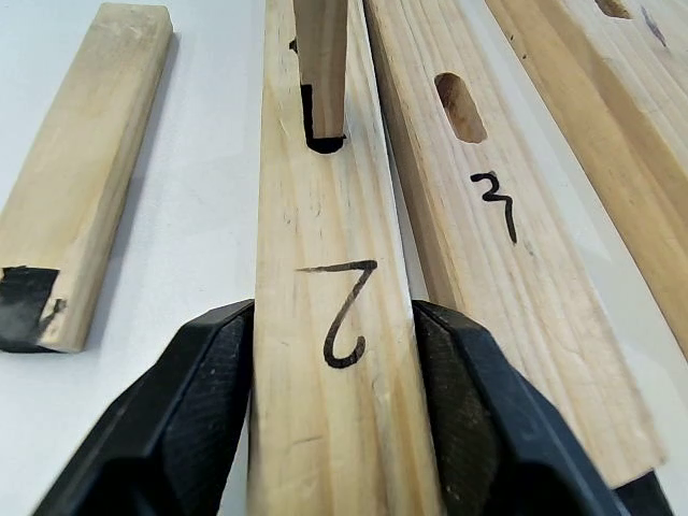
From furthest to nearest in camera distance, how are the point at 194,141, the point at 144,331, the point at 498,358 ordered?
1. the point at 194,141
2. the point at 144,331
3. the point at 498,358

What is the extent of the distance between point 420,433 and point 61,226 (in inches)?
4.31

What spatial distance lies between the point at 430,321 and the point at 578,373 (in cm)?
4.2

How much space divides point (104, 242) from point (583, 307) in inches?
5.51

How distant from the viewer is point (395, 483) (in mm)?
69

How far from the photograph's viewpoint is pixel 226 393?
7.2cm

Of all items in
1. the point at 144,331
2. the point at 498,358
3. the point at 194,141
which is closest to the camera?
the point at 498,358

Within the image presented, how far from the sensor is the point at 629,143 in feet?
0.39

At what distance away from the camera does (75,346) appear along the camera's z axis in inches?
3.35

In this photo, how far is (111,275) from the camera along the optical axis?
3.84 inches

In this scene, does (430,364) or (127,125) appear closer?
(430,364)

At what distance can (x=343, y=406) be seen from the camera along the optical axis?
75 mm

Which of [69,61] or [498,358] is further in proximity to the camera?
[69,61]

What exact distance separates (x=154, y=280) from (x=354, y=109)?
0.09m

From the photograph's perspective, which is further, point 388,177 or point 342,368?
point 388,177

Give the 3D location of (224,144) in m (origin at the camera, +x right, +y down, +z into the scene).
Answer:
(-0.045, -0.051, 0.122)

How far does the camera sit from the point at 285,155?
0.10 m

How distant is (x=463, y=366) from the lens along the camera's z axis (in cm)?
6.4

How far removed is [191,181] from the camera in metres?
0.12

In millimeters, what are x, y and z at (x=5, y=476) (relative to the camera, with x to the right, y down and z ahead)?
(-80, 46, 74)

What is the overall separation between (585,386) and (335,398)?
0.209 feet

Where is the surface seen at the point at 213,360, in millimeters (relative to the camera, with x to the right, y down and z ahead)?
(-26, 16, 66)

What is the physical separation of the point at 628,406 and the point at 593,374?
0.035 feet
